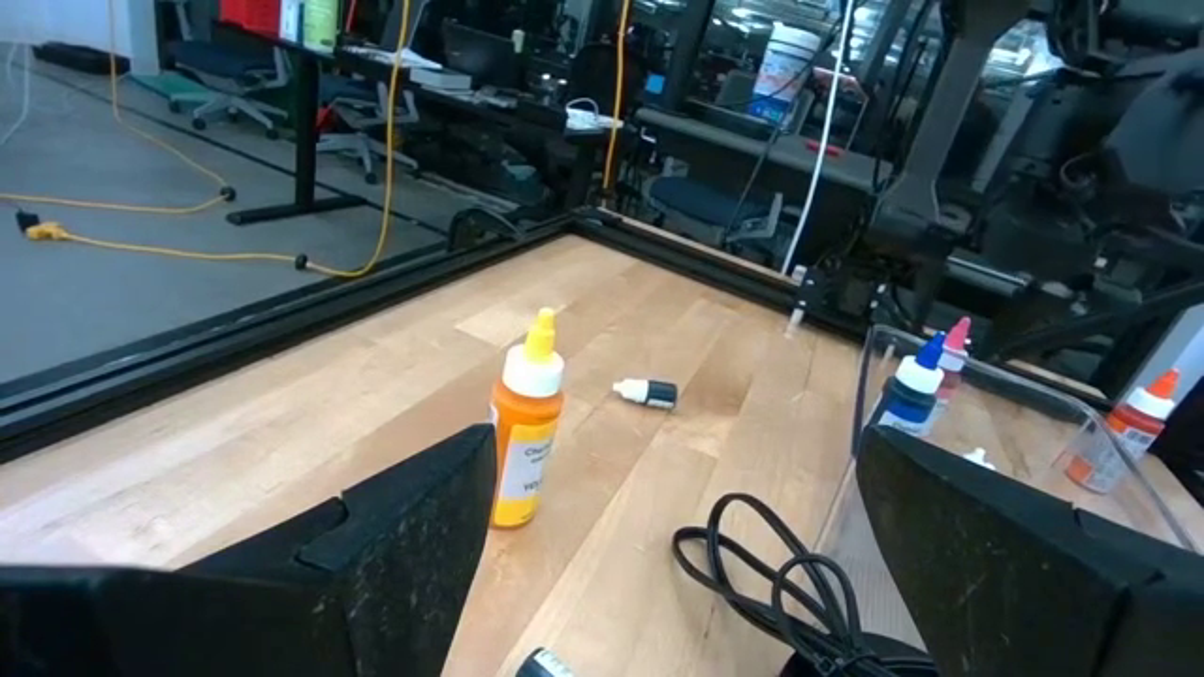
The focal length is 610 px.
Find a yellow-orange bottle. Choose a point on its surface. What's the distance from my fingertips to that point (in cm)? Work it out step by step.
Where the fingertips would meet: at (664, 452), depth ≈ 11.0 cm
Yellow-orange bottle: at (529, 401), depth ≈ 29.2 cm
Forward = object depth - fingertip depth = 29.2 - 11.0 = 18.2 cm
Right of the fingertips ≈ -4.8 cm
Down from the fingertips ≈ 0.8 cm
Total distance = sqrt(forward^2 + right^2 + down^2) = sqrt(18.2^2 + (-4.8)^2 + 0.8^2) = 18.8 cm
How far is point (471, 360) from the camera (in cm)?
46.9
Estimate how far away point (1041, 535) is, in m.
0.064
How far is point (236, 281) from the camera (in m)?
2.123
